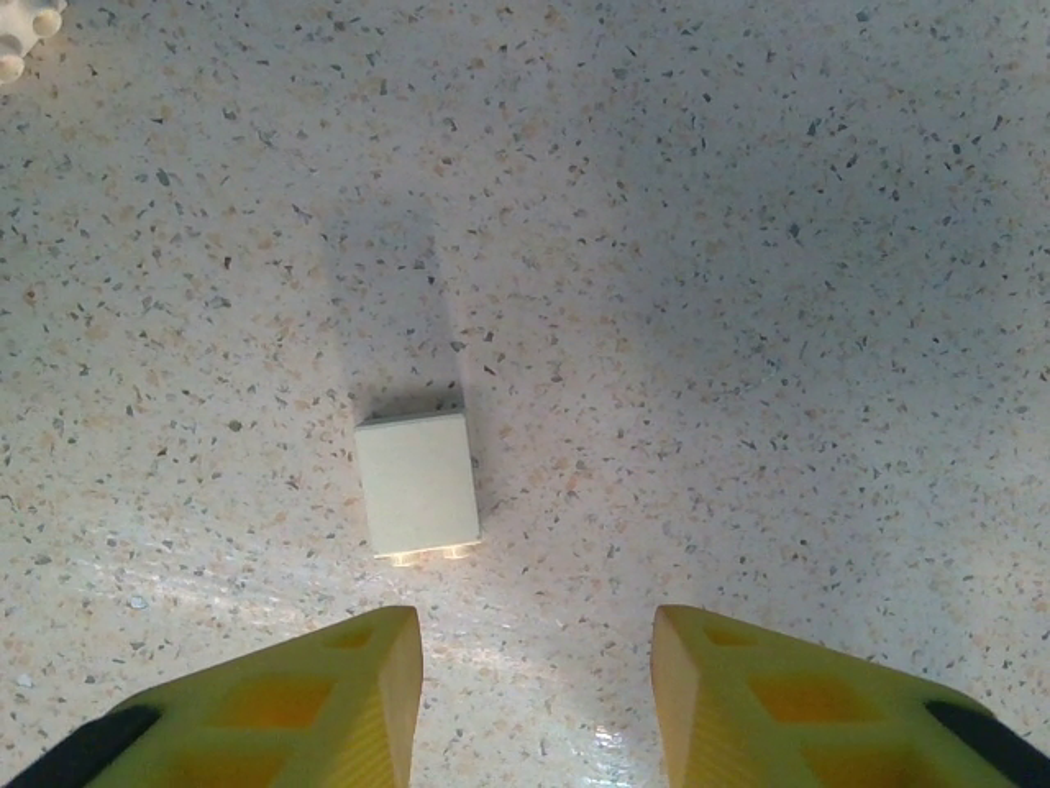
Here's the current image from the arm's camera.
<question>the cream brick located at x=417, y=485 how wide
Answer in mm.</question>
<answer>31 millimetres</answer>
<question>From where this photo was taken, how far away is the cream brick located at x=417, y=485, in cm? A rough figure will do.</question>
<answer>18 centimetres</answer>
